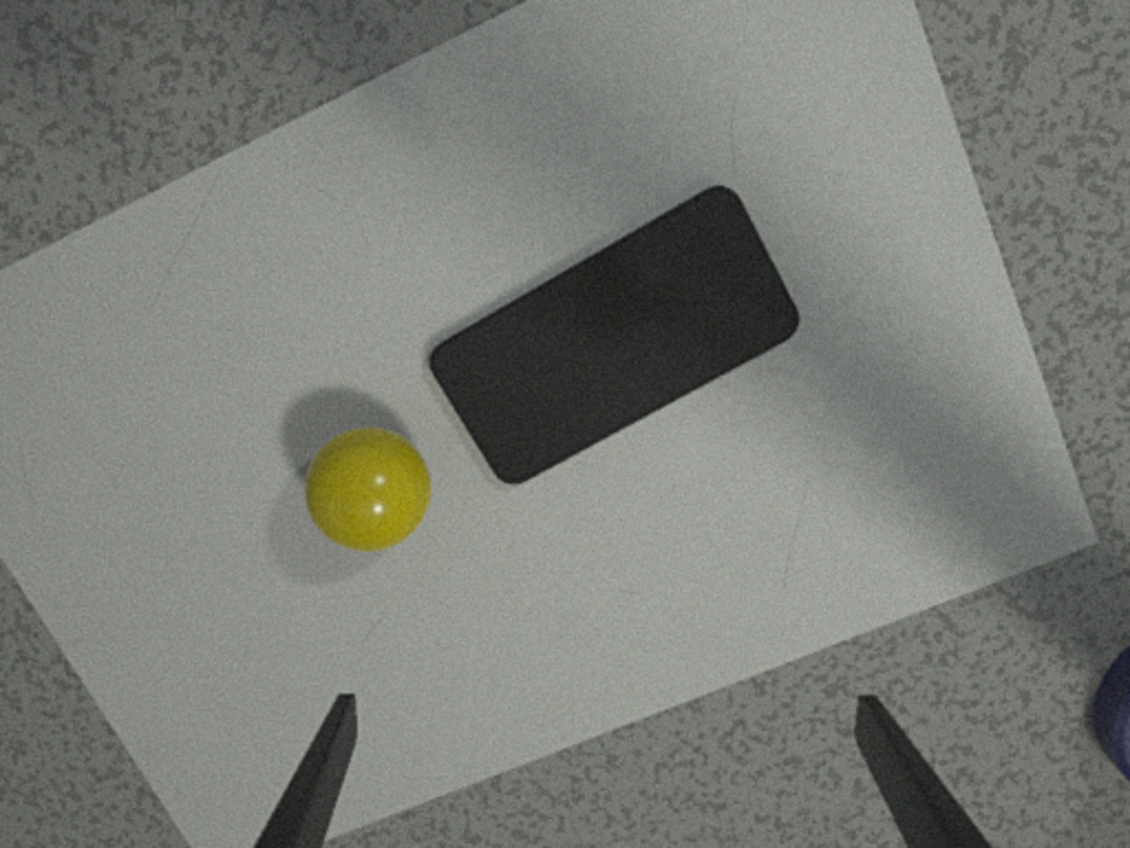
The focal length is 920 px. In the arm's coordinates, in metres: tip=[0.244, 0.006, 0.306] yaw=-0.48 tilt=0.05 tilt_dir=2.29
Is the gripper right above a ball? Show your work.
Ball: pixel (367, 489)
Where the gripper would land: (601, 405)
Gap right in the picture ≈ -0.090 m
Gap up in the picture ≈ -0.024 m
Picture right, in the arm's axes = (cos(yaw), sin(yaw)) = (cos(-0.48), sin(-0.48)) = (0.887, -0.462)
Picture up, in the arm's axes = (-sin(yaw), cos(yaw)) = (0.462, 0.887)
Move = gap right × picture right + gap up × picture up = -0.090 × (0.887, -0.462) + (-0.024) × (0.462, 0.887) = (-0.091, 0.020) m
New position = tip + move = (0.244, 0.006) + (-0.091, 0.020) = (0.153, 0.026) m
Distance to move = √((-0.091)² + 0.020²) = 0.093 m
Lined up (within 0.02 m)? 0.093 ≥ 0.02, so no
